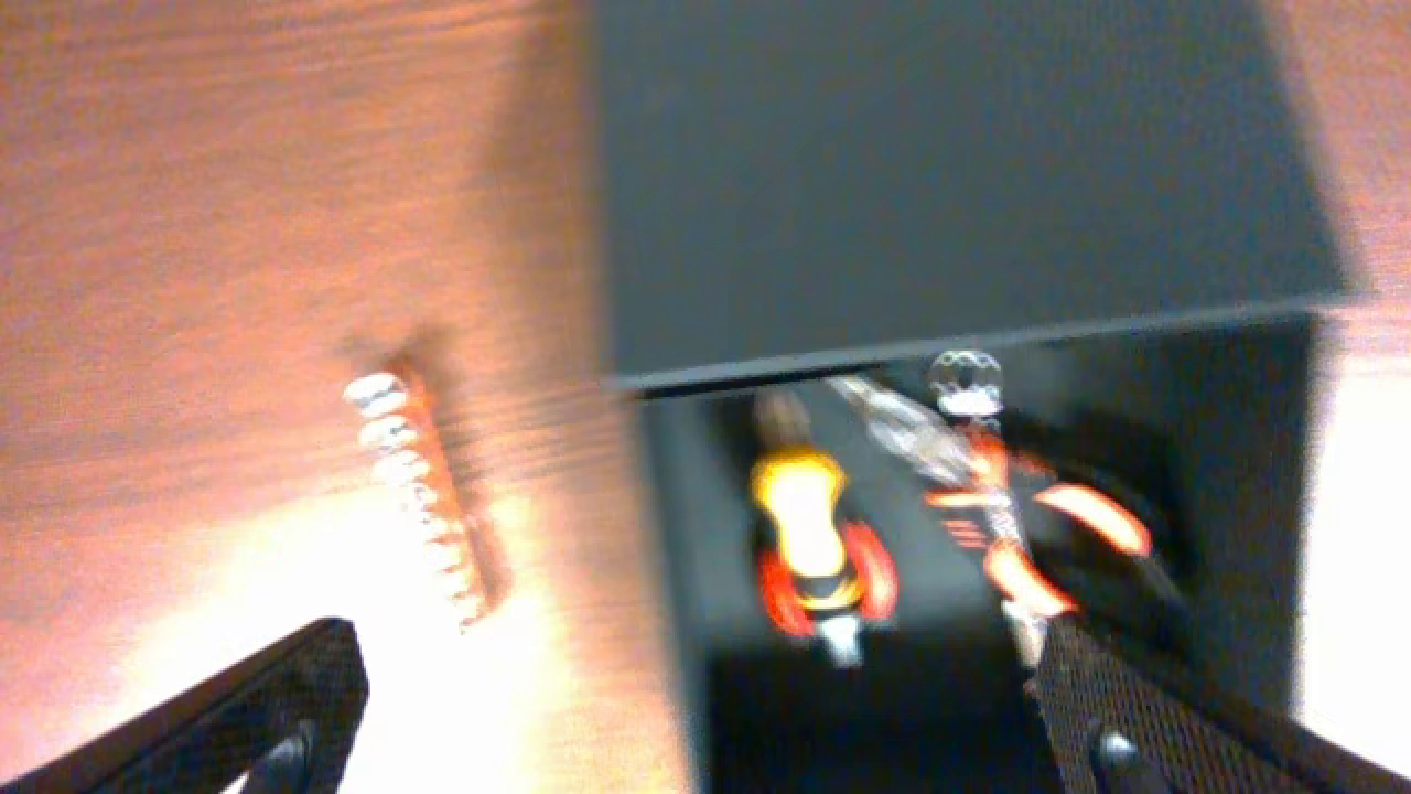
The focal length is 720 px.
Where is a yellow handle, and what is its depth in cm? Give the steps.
Pixel: (796, 477)
Edge pixels: (799, 448), (799, 574)
Apparent size = 574 - 448 = 126 px
Actual size ~ 4.7 cm
Distance = focal length * actual size / apparent size = 720 * 4.7 / 126 = 26.9 cm
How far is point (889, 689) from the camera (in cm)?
31.3
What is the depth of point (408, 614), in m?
0.32
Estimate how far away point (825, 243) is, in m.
0.20
